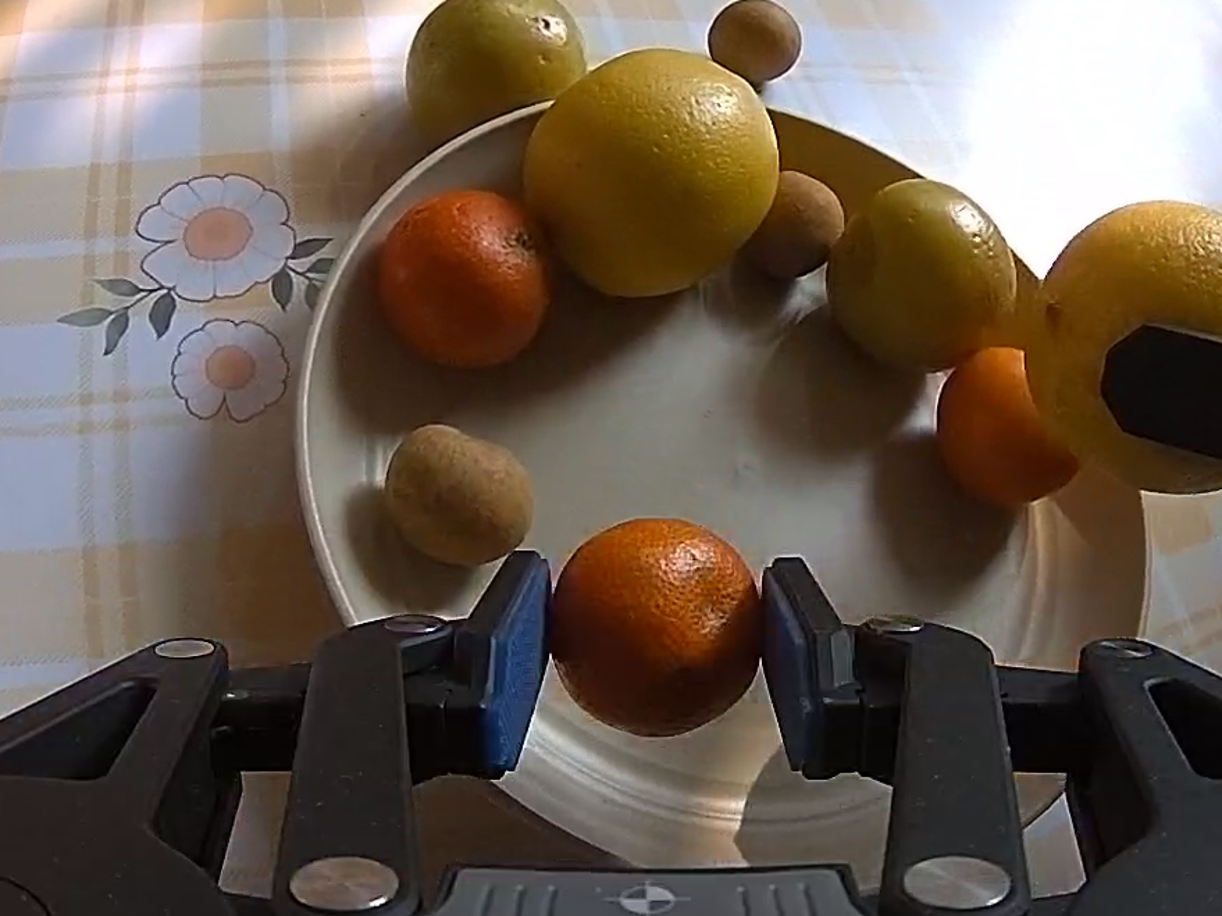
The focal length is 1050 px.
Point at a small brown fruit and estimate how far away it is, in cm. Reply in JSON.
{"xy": [754, 42], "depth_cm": 30.6}
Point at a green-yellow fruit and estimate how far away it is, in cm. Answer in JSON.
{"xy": [492, 59], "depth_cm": 24.4}
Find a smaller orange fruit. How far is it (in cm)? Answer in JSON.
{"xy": [997, 426], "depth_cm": 23.1}
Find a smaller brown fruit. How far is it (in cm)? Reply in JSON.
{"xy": [787, 223], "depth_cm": 25.5}
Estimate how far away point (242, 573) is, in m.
0.193
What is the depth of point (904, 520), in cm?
23.9
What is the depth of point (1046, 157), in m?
0.345
